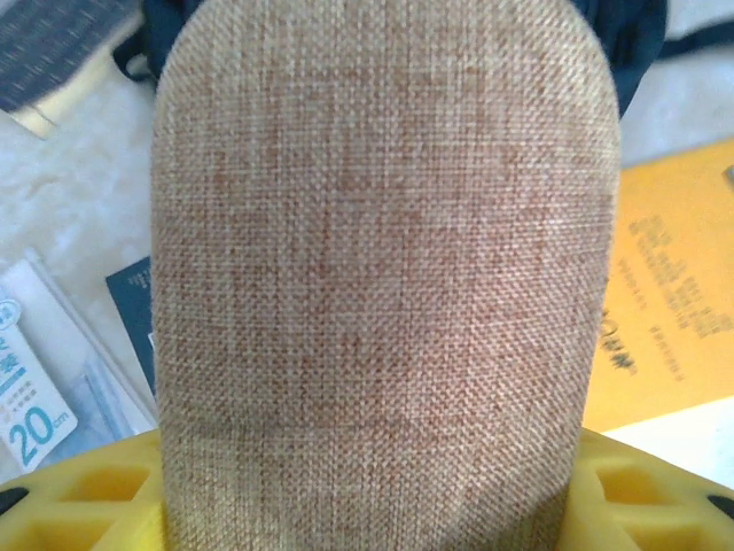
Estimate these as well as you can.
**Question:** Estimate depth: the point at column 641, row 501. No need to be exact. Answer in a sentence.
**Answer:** The camera is 0.07 metres from the point at column 641, row 501.

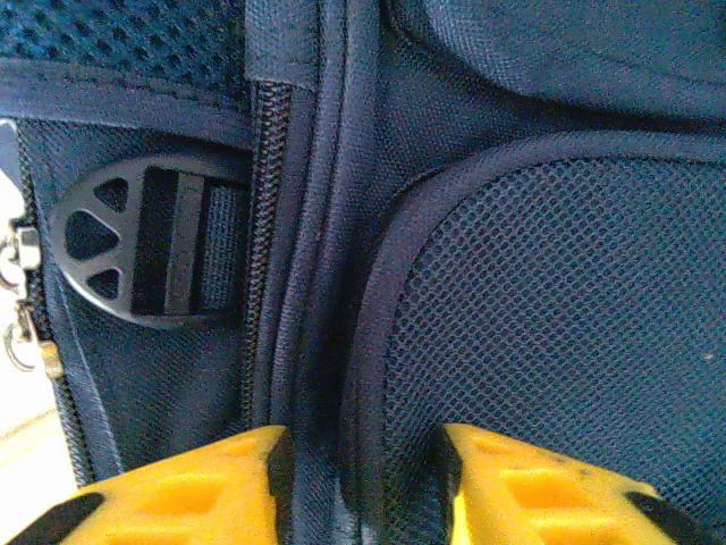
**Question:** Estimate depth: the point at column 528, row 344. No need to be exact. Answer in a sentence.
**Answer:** The camera is 0.10 metres from the point at column 528, row 344.

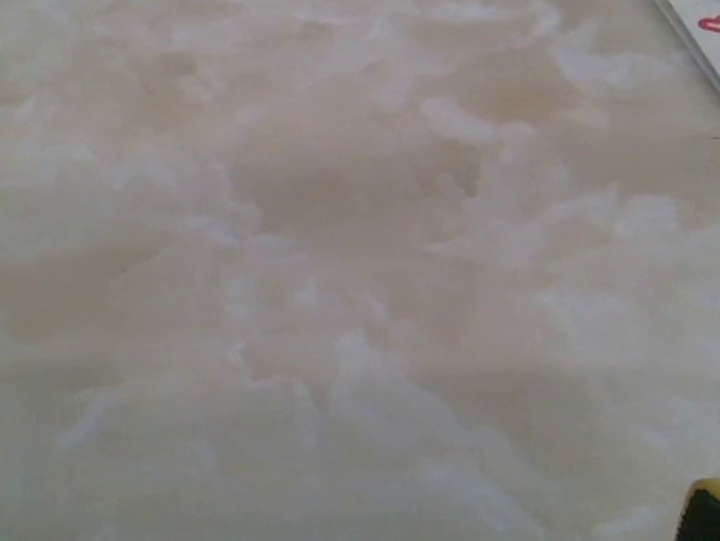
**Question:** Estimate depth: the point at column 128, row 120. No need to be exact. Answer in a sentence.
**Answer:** The camera is 0.23 metres from the point at column 128, row 120.

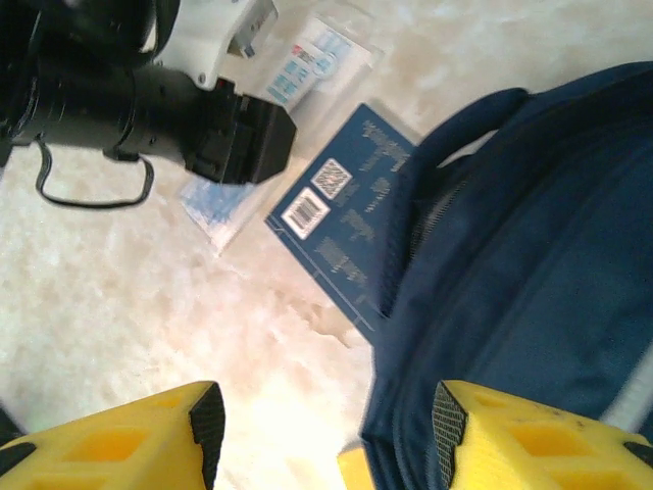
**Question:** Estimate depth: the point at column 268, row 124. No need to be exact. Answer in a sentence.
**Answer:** The camera is 0.28 metres from the point at column 268, row 124.

